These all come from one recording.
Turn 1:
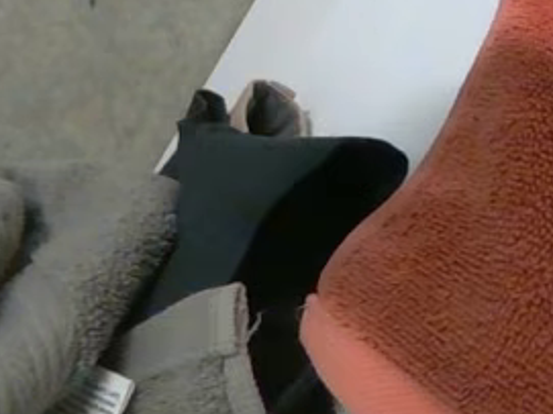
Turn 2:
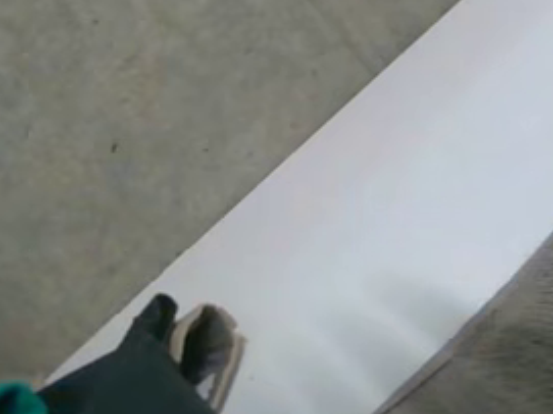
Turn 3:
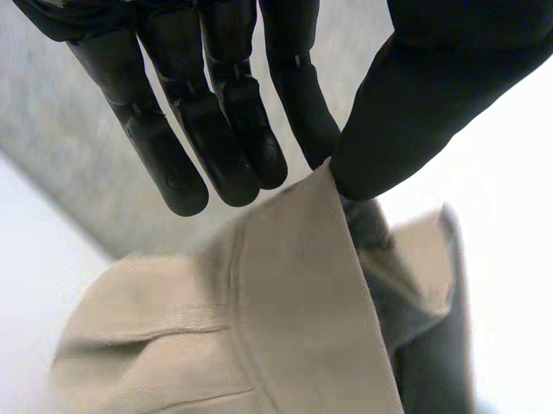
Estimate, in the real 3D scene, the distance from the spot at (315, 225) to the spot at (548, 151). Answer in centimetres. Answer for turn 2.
16.7cm
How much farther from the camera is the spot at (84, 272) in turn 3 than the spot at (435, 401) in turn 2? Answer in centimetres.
17.2cm
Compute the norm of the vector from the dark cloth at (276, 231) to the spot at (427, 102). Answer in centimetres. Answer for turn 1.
8.6cm
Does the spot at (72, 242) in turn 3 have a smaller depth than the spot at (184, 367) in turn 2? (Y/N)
N
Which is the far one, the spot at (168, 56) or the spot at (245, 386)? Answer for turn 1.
the spot at (168, 56)
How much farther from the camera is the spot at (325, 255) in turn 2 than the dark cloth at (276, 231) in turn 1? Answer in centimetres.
20.9cm
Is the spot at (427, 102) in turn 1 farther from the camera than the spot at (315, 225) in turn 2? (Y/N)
N
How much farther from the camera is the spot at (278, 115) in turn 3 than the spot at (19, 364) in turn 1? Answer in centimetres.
30.1cm
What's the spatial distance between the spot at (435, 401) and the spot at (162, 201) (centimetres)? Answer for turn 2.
39.7cm
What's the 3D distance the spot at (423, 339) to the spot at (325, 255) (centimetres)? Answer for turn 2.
13.3cm
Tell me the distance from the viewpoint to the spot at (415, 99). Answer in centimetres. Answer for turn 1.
29.3cm
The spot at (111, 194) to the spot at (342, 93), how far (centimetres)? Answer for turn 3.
38.7cm
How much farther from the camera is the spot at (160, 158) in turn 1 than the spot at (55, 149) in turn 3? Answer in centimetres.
11.9cm
